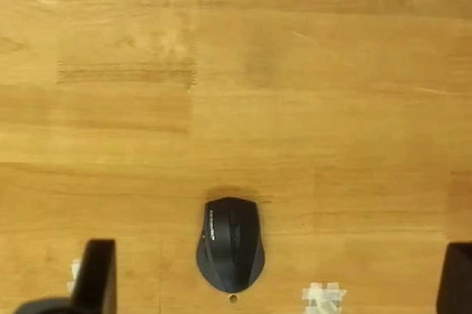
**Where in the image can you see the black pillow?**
Not in view.

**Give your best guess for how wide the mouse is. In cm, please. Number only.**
6.6

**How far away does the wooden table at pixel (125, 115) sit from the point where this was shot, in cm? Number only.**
60.8

